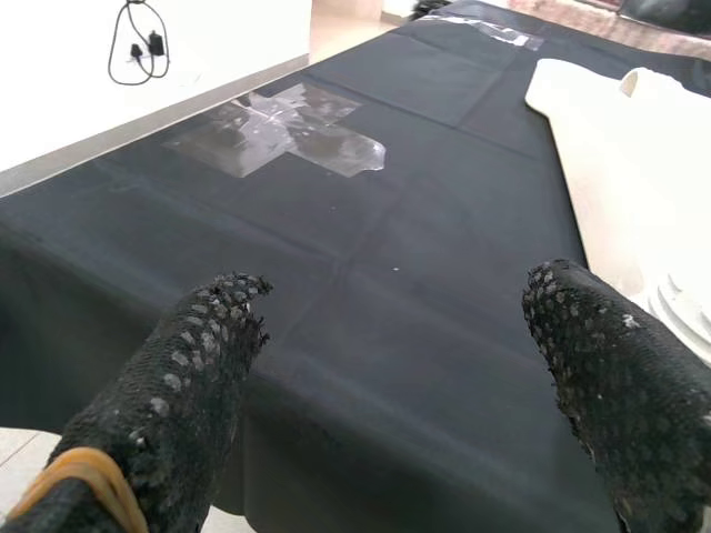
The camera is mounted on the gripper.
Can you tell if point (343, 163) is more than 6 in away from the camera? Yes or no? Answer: yes
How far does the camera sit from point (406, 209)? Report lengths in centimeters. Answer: 30.3 cm
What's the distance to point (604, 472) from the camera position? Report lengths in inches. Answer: 2.8 in
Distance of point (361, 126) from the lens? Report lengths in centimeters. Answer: 39.8 cm
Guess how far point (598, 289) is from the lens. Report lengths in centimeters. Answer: 8.1 cm
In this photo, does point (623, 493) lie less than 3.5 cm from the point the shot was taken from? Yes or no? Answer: no
